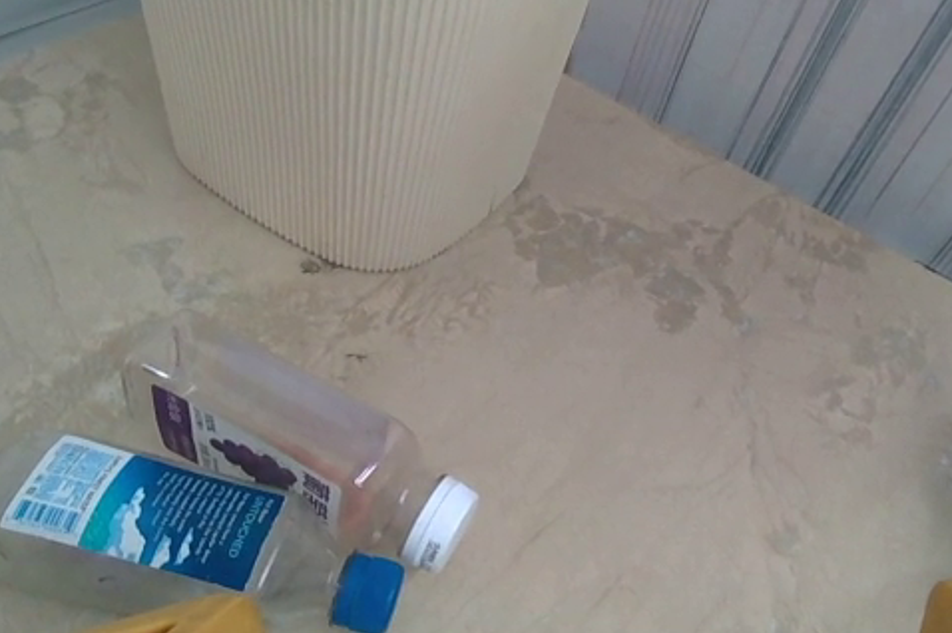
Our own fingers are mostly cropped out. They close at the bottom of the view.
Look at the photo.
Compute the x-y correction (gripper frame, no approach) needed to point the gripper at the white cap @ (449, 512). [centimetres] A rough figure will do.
To line the gripper up with the white cap @ (449, 512) in its own frame, it should move 6 cm left and 14 cm down.
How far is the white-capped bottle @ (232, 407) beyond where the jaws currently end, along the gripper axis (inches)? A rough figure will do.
It's 8 in.
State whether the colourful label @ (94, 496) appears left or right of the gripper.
Confirmed: left.
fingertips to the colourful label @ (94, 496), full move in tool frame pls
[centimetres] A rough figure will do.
The hand-frame displacement from the fingertips to the colourful label @ (94, 496) is 18 cm left, 11 cm down and 16 cm forward.
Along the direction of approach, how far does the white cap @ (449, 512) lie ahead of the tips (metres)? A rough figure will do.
Looks like 0.19 m.
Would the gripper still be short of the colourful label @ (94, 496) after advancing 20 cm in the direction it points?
No.
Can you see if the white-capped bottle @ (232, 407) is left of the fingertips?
Yes.
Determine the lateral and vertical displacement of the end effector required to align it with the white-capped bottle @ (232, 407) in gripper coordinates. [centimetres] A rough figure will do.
Move the gripper 15 cm left and 9 cm down.
